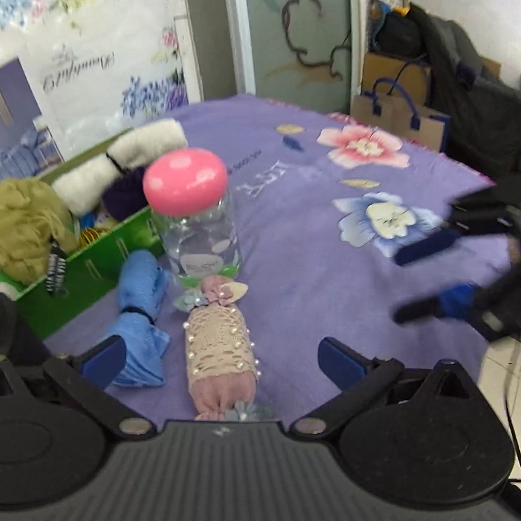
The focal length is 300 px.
Would taping a card over the right half of the image leave the green box located at (x=93, y=270) mostly uncovered?
=> yes
To hold on to the green box located at (x=93, y=270) for as long as possible while panning, which way should the camera go, right or left?
=> left
